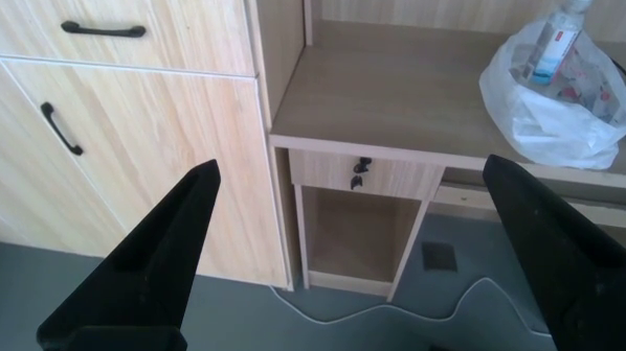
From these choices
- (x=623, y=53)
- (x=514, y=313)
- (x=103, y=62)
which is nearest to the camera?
(x=103, y=62)

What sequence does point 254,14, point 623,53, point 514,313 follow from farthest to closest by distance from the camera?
point 514,313 > point 623,53 > point 254,14

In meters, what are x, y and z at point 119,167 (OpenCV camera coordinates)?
(-0.381, -0.015, 0.678)

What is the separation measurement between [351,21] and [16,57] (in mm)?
631

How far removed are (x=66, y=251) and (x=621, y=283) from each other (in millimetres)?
1264

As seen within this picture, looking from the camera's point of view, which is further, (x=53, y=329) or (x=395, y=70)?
(x=395, y=70)

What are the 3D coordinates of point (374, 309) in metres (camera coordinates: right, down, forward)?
(0.174, 0.387, 0.971)

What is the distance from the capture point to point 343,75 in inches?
26.37

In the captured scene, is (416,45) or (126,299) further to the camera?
(416,45)

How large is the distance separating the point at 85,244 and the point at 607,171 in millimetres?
1191

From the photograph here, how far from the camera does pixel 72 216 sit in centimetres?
85.5

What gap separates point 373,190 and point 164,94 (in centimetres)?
38.4

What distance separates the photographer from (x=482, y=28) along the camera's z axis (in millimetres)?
770

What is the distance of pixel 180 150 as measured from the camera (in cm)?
61.7

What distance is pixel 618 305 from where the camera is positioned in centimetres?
7.0

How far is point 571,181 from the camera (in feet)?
1.714

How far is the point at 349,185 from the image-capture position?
0.624 m

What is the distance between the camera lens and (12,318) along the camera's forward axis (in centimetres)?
95.5

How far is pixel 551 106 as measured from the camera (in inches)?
18.29

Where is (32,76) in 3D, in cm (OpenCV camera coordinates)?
(-44.1, -15.5, 54.6)

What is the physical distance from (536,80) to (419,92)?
0.633 ft

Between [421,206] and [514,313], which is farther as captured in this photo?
[514,313]

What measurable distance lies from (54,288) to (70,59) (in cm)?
81.4
